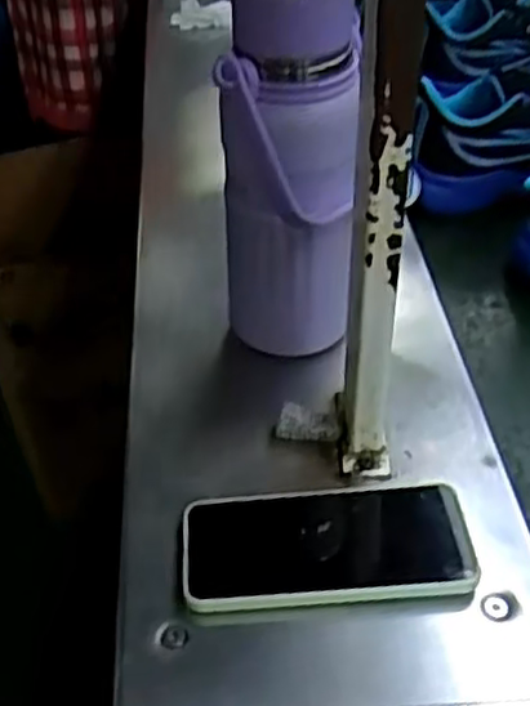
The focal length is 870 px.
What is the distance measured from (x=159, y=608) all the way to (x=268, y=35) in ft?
1.09

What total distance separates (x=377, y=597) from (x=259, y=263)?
0.784 feet

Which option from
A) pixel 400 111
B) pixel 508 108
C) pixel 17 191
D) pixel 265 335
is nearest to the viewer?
pixel 400 111

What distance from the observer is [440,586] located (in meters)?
0.47

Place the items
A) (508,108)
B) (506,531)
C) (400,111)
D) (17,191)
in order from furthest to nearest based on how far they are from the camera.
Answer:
(17,191) > (508,108) > (506,531) > (400,111)

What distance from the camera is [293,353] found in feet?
2.09

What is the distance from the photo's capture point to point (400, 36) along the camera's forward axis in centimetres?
39.5

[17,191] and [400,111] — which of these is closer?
[400,111]

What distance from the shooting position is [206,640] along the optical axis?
1.530 ft

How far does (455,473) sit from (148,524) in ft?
0.63

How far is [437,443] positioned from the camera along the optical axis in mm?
563

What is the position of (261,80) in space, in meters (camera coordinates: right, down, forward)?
(-0.003, -0.156, 0.520)

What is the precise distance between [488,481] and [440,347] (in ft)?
0.44

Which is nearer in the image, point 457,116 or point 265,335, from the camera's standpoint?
point 265,335

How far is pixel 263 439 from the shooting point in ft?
1.90

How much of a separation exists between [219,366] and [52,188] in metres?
0.89

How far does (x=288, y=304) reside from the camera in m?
0.61

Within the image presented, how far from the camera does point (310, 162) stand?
0.55 m

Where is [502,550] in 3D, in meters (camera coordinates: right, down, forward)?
(0.134, 0.112, 0.492)

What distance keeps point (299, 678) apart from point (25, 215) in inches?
46.18

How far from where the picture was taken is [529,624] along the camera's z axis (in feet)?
1.51

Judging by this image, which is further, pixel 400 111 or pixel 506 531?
pixel 506 531

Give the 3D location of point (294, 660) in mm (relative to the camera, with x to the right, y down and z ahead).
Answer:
(16, 163, 452)
